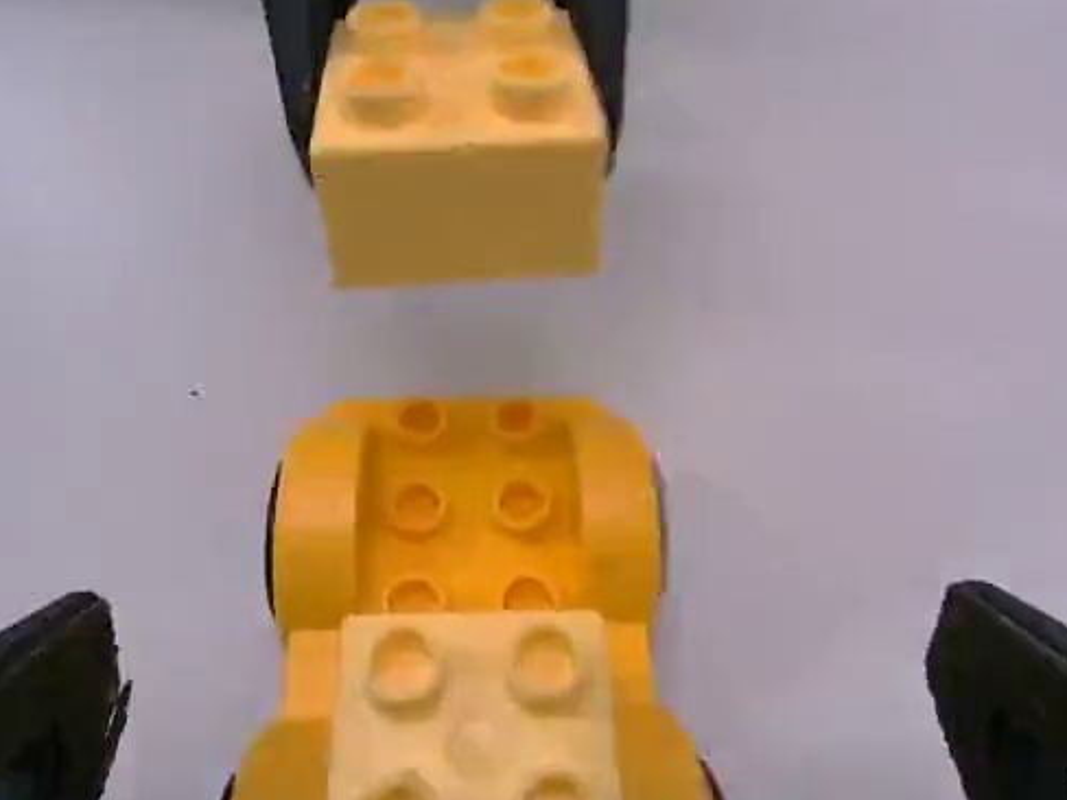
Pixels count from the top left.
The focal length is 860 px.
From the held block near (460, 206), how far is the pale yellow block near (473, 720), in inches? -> 2.3 in
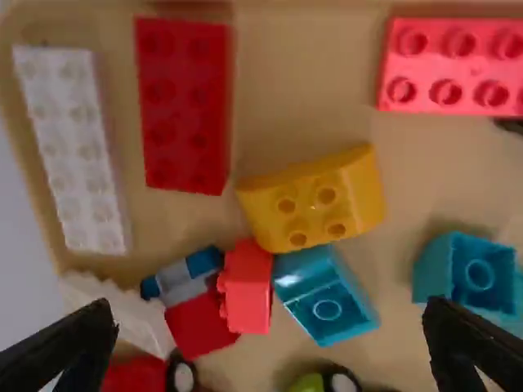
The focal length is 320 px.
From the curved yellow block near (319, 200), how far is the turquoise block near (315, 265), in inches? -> 1.3 in
